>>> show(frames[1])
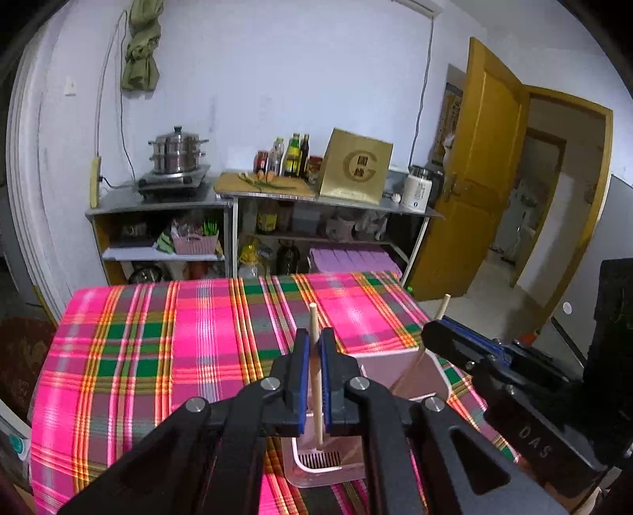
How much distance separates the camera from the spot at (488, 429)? roughly 25.6 centimetres
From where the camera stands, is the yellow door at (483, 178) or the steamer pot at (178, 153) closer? the steamer pot
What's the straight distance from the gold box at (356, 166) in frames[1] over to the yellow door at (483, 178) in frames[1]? roughly 99.4 centimetres
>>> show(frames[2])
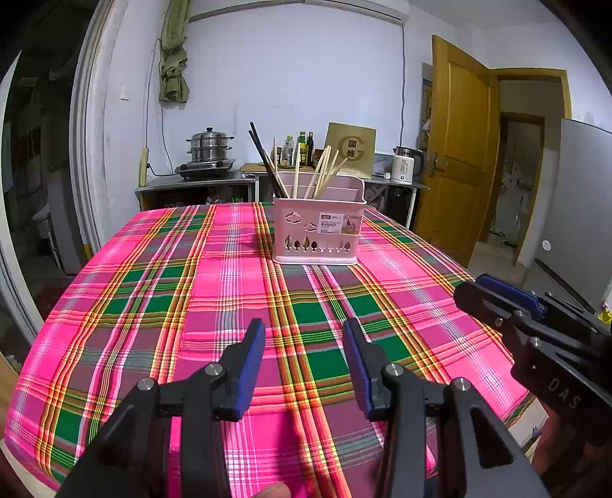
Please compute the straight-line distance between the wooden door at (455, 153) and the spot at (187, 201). roughly 190.4 centimetres
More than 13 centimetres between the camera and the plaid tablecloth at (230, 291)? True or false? true
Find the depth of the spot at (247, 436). roughly 14.5 centimetres
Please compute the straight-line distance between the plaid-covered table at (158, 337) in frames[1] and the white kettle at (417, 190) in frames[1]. roughly 123.3 centimetres
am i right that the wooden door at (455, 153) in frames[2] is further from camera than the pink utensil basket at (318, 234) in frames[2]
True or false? true
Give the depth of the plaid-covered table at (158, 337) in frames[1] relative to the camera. roughly 33.1 centimetres
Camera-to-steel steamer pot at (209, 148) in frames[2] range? roughly 121.2 centimetres
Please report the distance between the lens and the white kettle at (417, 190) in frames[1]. roughly 111.9 centimetres
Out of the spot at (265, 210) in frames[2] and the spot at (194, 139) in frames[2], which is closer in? the spot at (265, 210) in frames[2]
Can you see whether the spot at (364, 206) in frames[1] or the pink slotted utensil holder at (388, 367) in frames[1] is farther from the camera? the spot at (364, 206) in frames[1]
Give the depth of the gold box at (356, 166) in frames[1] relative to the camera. roughly 98.9 centimetres
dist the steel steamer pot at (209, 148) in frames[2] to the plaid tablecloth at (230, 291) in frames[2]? roughly 124.3 centimetres
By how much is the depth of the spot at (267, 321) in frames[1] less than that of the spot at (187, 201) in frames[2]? 91.8 centimetres
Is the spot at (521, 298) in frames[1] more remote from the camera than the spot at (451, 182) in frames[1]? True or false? true
